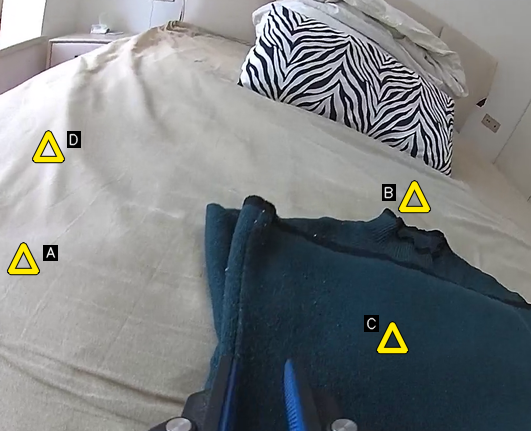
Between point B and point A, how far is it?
56.0cm
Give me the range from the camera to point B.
52.9cm
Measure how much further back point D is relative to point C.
7.2cm
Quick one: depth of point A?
17.9cm
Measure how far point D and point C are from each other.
38.6cm
